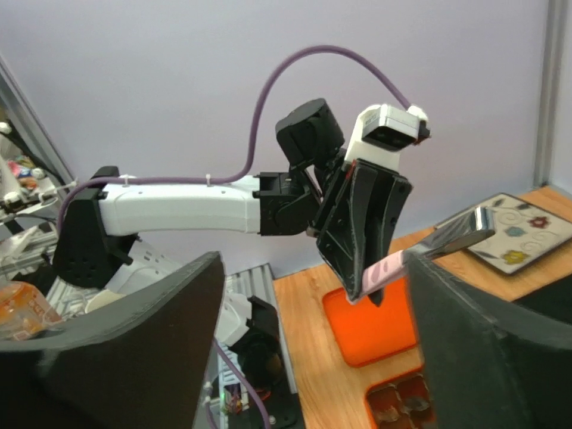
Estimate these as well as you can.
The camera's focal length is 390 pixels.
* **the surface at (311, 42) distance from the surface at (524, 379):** 72.5 centimetres
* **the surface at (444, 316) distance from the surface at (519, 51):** 89.4 centimetres
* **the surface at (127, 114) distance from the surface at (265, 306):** 42.0 centimetres
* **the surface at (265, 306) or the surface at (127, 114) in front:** the surface at (265, 306)
